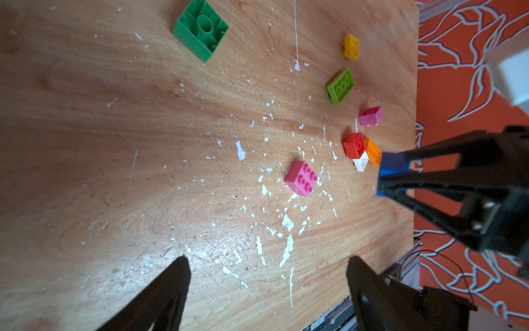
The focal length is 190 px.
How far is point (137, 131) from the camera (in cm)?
14.2
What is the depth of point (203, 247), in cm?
17.4
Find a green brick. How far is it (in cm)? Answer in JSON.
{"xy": [201, 29], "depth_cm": 15.0}
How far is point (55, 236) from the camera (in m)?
0.116
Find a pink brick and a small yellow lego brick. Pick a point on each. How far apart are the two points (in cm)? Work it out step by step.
Pink brick: pixel (300, 179), depth ≈ 22.3 cm
Small yellow lego brick: pixel (351, 43), depth ≈ 31.7 cm
Offset in the image plane ≈ 23.4 cm
Depth offset = 31.7 − 22.3 = 9.4 cm
Total distance = √(offset in the image plane² + depth offset²) = √(23.4² + 9.4²) = 25.2 cm
